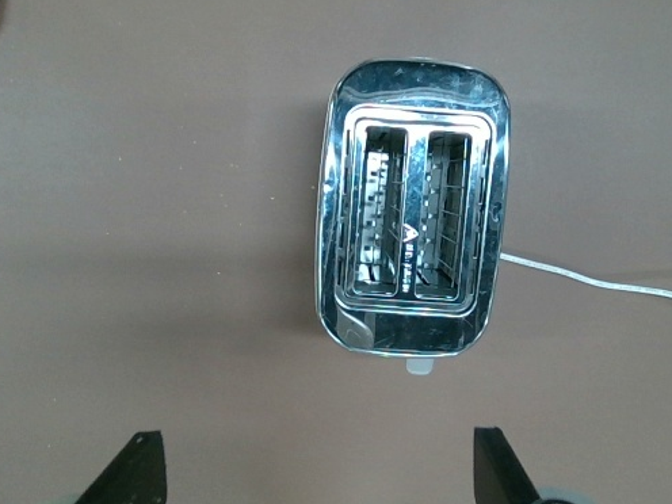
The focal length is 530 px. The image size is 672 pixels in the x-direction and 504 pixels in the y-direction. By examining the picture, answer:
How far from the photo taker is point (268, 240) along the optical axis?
0.616 meters

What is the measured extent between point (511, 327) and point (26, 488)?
63.2 cm

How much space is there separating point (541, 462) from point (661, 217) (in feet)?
1.087

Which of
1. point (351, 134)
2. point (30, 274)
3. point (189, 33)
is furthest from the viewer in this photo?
point (30, 274)

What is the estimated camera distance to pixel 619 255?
605mm

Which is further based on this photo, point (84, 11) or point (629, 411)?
point (629, 411)

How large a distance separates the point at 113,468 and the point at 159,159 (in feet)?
1.718

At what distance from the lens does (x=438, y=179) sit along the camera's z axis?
52.2 centimetres

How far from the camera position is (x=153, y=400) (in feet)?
2.119

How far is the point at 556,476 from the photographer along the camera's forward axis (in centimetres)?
64.4

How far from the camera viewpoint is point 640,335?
617mm

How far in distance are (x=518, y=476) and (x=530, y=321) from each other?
0.536 m

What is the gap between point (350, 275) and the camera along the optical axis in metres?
0.445

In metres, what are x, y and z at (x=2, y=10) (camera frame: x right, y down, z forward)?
(-0.372, -0.270, 0.590)

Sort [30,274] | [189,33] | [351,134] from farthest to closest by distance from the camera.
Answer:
1. [30,274]
2. [189,33]
3. [351,134]

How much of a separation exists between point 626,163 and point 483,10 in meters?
0.240

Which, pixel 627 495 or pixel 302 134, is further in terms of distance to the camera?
pixel 627 495

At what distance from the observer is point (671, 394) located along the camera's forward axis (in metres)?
0.626

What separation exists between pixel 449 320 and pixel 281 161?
10.96 inches

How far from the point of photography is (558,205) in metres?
0.599

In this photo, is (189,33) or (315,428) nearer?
(189,33)

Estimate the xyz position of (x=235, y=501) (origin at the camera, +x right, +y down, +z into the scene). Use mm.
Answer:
(-126, 314, 662)

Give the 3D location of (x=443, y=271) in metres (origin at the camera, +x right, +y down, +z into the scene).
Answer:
(0.108, 0.020, 0.520)
